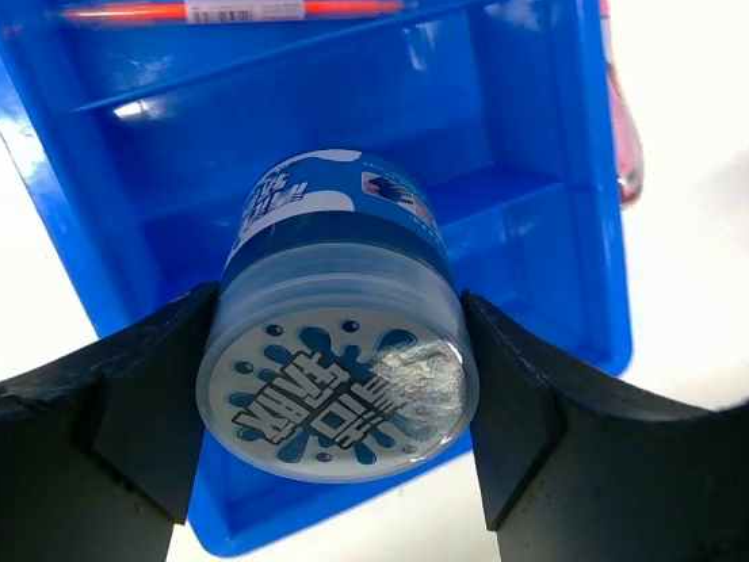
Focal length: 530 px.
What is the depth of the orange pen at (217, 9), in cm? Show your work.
True span ≈ 14.5 cm
Endpoints: (61, 14), (406, 5)
Span in pixels = √((406 - 61)² + (14 - 5)²) = 345 px
Distance from the camera = focal length · true span / span in pixels = 530 · 14.5 / 345 = 22.3 cm
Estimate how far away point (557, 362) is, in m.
0.09
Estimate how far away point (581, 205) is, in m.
0.22
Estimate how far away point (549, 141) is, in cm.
22.9
